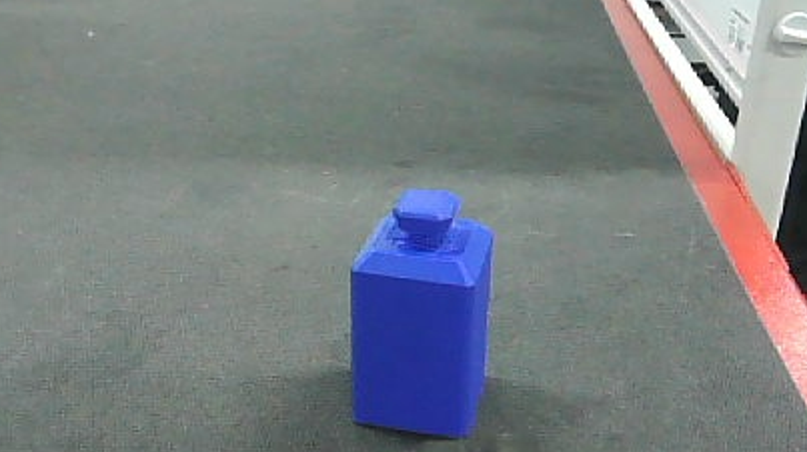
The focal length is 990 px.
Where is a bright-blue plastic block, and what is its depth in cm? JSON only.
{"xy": [421, 273], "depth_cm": 34.5}
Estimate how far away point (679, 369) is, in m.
0.427
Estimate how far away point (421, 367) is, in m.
0.361
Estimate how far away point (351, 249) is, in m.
0.515
